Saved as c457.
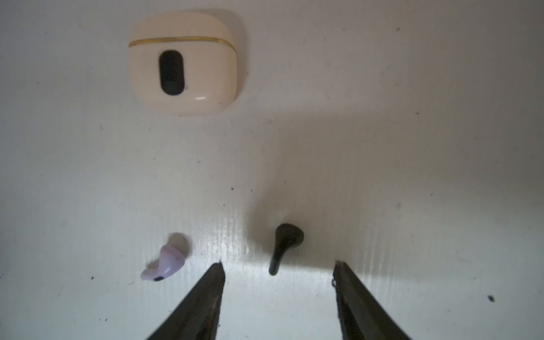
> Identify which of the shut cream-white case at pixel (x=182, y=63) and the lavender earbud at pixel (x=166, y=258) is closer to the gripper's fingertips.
the lavender earbud
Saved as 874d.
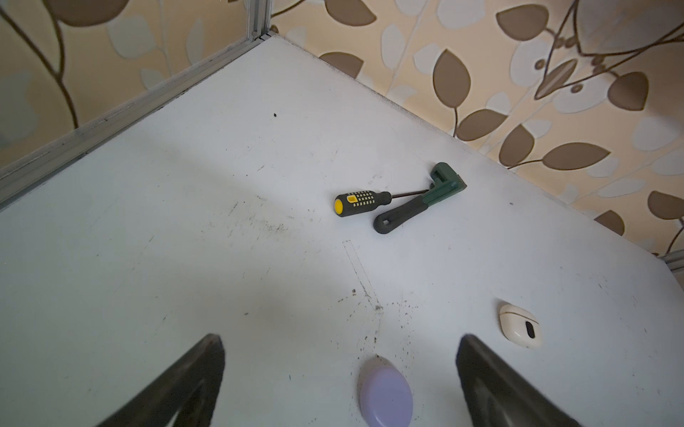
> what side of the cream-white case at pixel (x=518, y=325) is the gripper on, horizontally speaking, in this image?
left
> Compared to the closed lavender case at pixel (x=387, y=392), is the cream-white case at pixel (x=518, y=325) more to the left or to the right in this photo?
right
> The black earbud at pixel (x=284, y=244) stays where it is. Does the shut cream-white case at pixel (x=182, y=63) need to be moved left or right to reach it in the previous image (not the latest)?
right
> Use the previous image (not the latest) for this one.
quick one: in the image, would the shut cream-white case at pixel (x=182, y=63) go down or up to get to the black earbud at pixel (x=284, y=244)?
down
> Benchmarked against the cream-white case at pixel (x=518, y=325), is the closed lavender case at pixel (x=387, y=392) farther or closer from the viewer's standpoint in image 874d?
closer
